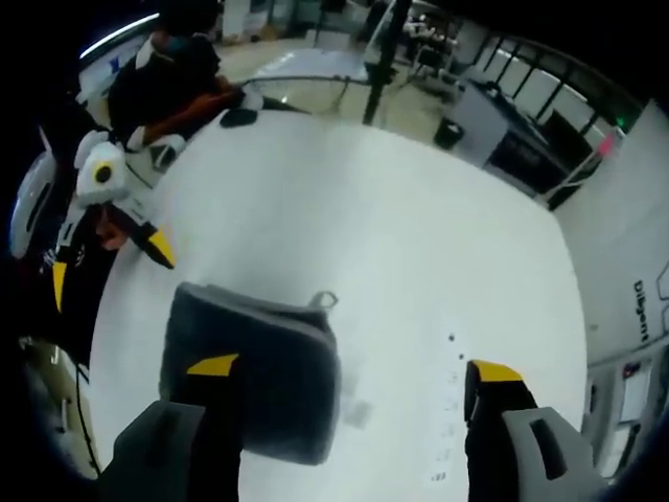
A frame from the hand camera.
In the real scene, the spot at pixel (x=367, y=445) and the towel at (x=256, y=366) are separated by 6.8 inches, point to point.
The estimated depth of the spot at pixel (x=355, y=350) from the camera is 10.3 inches.
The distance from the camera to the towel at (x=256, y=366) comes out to 7.2 inches.
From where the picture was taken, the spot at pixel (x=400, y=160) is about 17.5 inches away.
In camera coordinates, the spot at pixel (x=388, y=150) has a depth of 17.8 inches.
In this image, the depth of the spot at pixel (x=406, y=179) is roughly 16.4 inches.
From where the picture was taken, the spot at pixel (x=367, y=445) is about 8.2 inches away.
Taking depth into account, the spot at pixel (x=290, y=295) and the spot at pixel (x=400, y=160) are 14.4 inches apart.
